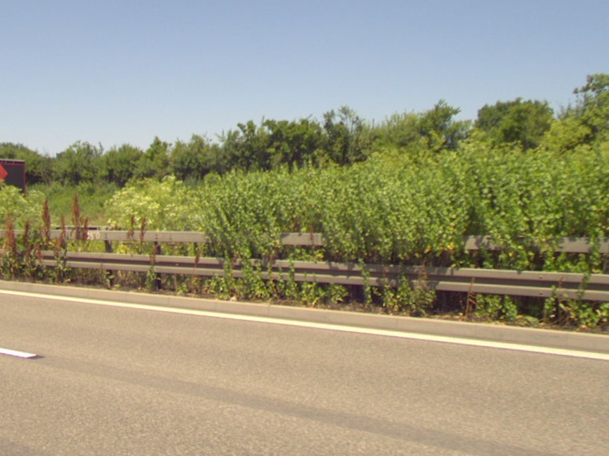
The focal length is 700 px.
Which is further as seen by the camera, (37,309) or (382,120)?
(382,120)

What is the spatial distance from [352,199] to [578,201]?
116 inches

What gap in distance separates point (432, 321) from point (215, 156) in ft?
122

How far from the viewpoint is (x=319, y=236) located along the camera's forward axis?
11.0 metres

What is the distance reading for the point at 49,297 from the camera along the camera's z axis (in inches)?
506

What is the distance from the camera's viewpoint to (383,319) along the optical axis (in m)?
9.78

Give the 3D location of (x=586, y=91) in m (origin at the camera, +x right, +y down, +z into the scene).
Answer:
(12.51, -6.06, 34.74)

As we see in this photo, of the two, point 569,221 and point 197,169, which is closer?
point 569,221

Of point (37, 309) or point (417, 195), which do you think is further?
point (37, 309)

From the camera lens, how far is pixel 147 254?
13272mm

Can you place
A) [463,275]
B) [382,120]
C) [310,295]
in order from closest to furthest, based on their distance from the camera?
[463,275]
[310,295]
[382,120]

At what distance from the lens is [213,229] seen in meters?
11.7

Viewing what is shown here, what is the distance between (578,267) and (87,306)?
737cm

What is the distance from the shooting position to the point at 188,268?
39.7 ft

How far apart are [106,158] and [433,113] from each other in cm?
2377

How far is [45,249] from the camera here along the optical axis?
1419cm

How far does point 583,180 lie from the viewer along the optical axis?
9104 millimetres

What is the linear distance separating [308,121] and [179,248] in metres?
27.9

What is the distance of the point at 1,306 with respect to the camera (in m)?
11.4

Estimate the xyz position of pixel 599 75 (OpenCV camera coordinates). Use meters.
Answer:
(12.97, -6.73, 34.55)

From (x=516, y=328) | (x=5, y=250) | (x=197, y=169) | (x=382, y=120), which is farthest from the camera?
(x=197, y=169)

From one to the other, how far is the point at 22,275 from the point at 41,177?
17.6 metres

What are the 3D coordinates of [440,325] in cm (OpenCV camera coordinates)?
(165, 118, 936)
